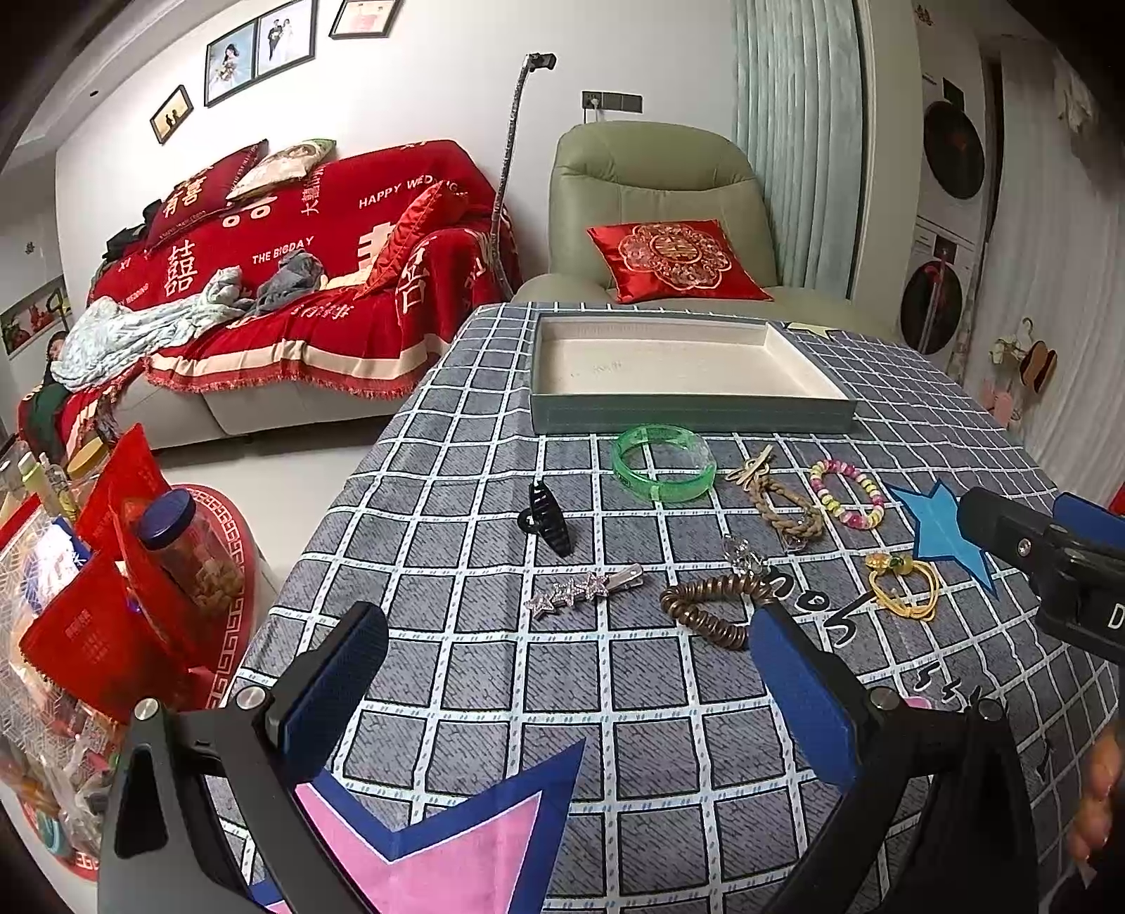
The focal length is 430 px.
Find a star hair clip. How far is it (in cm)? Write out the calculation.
Position in the image: (595, 585)
Edges: (526, 608), (642, 568)
Size in the image = sqrt((642 - 526)^2 + (608 - 568)^2) = 123 px
Actual size: about 6.6 cm
Distance = focal length * actual size / size in the image = 430 * 6.6 / 123 = 23.1 cm
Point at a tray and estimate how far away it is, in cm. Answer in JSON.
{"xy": [603, 372], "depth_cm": 42.2}
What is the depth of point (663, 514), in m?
0.270
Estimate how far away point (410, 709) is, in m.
0.172
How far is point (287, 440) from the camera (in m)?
1.363
